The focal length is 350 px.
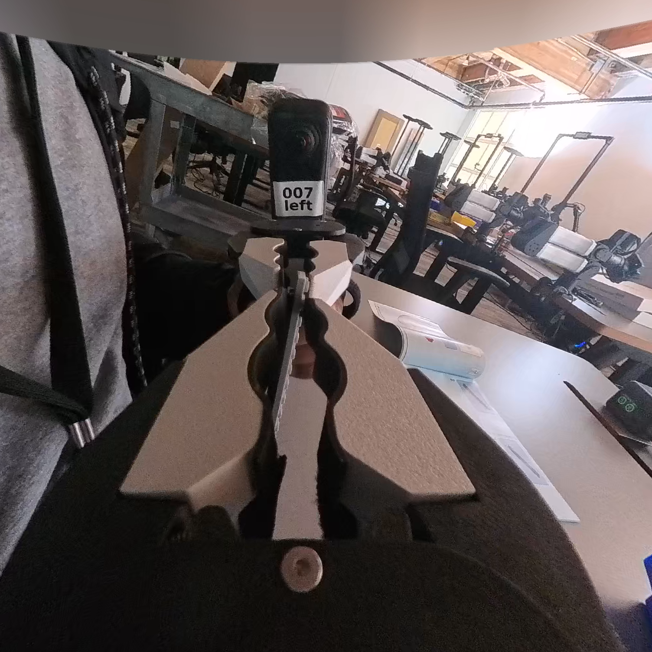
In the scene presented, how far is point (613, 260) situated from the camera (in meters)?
1.33

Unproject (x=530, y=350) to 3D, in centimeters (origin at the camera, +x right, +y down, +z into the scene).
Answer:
(40.5, 4.9, 73.2)

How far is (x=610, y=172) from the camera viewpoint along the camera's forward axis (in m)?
4.88

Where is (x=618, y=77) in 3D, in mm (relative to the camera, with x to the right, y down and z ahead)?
(4130, -3535, 5331)

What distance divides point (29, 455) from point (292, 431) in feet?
0.62

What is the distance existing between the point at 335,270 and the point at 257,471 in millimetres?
133

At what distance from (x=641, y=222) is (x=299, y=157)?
556.4cm

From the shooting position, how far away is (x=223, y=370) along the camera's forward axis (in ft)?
0.30

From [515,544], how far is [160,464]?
6.5 cm

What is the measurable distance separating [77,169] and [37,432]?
0.12 metres

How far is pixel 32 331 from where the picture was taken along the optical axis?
0.13 meters

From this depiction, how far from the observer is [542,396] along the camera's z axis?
1.860 ft

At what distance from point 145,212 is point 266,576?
7.272ft

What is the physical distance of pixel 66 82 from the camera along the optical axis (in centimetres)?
16.0

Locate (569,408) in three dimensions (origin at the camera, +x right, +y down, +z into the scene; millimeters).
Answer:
(374, 128, 570)

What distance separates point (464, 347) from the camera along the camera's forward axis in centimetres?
49.5

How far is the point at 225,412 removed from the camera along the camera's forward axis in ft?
0.26

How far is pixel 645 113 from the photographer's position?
476.7 cm
